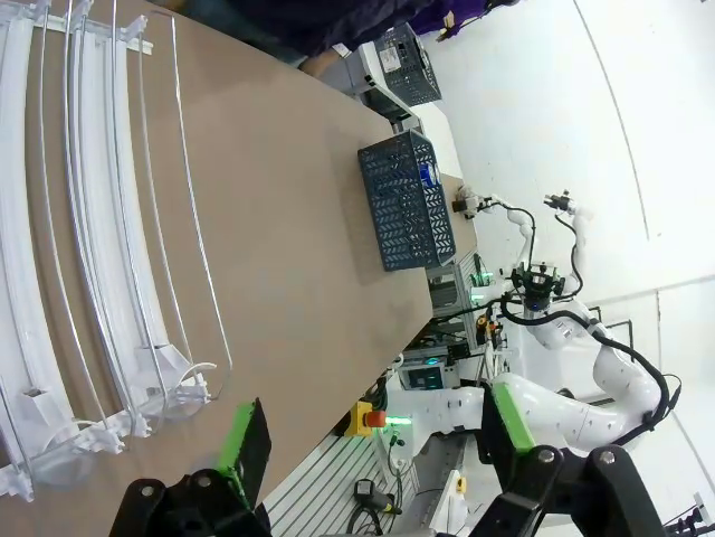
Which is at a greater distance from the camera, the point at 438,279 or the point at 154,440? The point at 438,279.
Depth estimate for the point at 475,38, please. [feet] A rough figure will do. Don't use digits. Fourteen feet.
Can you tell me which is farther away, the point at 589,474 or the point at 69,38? The point at 69,38.
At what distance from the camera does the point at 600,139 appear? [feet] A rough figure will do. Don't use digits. Thirteen feet.
